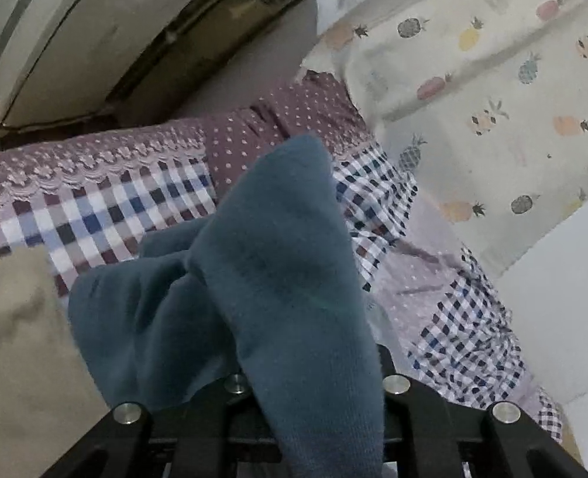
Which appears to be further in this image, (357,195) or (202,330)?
(357,195)

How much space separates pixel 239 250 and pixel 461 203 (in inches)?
50.28

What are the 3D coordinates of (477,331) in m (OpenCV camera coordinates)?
(0.531, 0.276, 0.931)

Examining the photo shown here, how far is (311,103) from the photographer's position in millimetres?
991

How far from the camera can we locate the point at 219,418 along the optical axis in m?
0.069

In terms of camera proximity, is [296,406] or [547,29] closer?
[296,406]

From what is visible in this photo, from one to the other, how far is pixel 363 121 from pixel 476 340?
2.546 ft

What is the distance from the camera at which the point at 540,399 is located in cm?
107.0

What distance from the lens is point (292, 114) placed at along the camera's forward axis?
942 mm

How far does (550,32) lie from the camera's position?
0.884m

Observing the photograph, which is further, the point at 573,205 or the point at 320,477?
the point at 573,205

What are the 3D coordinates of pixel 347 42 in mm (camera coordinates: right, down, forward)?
(178, -669, 1089)

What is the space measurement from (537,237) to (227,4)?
1360 mm

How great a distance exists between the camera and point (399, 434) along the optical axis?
2.63 inches

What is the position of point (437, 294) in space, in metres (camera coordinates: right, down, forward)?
(0.381, 0.151, 0.901)

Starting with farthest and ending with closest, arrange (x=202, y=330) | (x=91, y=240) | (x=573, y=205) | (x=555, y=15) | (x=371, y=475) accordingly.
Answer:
(x=573, y=205) > (x=555, y=15) > (x=91, y=240) > (x=202, y=330) > (x=371, y=475)

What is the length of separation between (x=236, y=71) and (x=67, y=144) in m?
0.888

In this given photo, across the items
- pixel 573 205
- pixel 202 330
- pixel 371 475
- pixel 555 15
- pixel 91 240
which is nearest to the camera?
pixel 371 475

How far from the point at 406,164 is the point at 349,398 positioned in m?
1.236

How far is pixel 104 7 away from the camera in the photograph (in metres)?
0.568

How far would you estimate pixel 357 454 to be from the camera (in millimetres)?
63

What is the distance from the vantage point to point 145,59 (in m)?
0.938
